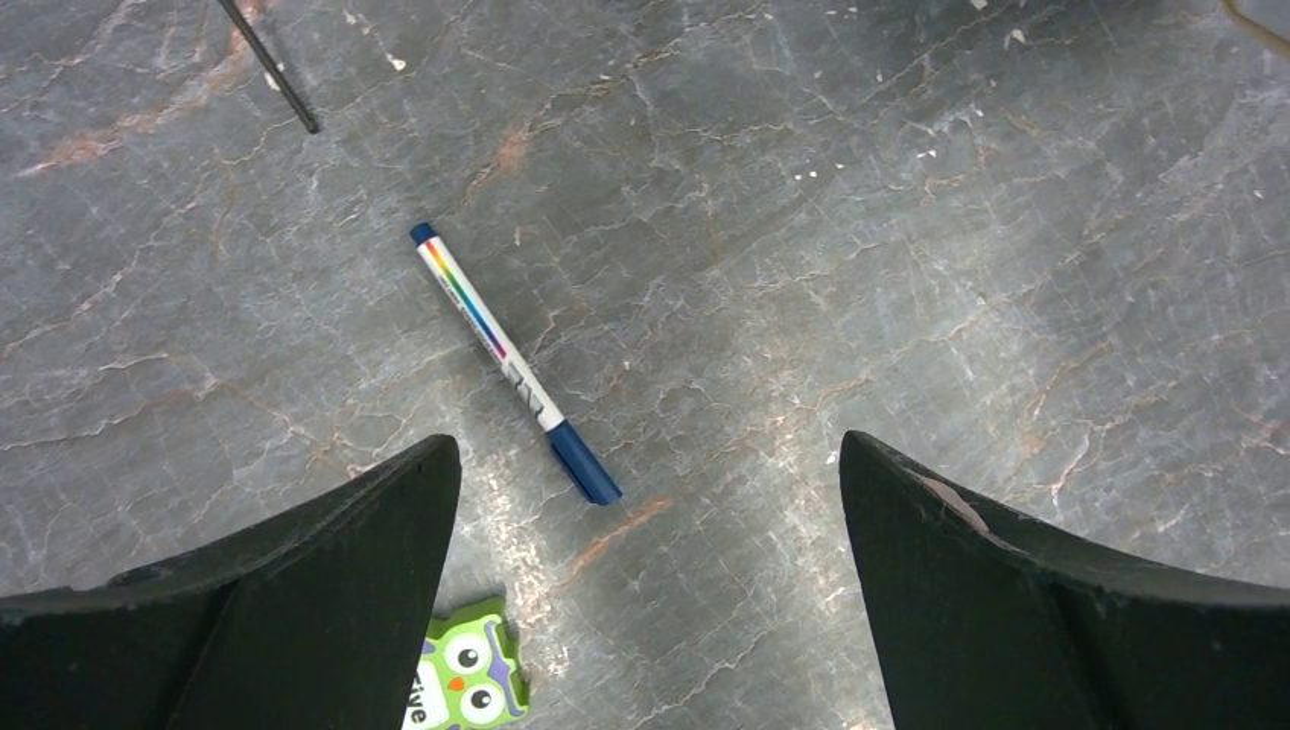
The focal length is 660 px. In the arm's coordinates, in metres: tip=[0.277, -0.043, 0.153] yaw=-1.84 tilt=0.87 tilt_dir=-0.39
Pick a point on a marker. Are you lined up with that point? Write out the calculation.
Marker: pixel (580, 463)
Where the gripper would land if lowered vertically: (603, 403)
Error right in the image: about -0.011 m
Error up in the image: about -0.025 m
Image right, in the arm's axes = (cos(yaw), sin(yaw)) = (cos(-1.84), sin(-1.84)) = (-0.266, -0.964)
Image up, in the arm's axes = (-sin(yaw), cos(yaw)) = (0.964, -0.266)
Move = error right * image right + error up * image up = -0.011 * (-0.266, -0.964) + (-0.025) * (0.964, -0.266) = (-0.021, 0.017) m
Goal = tip + move = (0.277, -0.043) + (-0.021, 0.017) = (0.256, -0.026) m
Length of the move = sqrt((-0.021)^2 + 0.017^2) = 0.027 m
Lined up (within 0.02 m)? 0.027 >= 0.02, so no
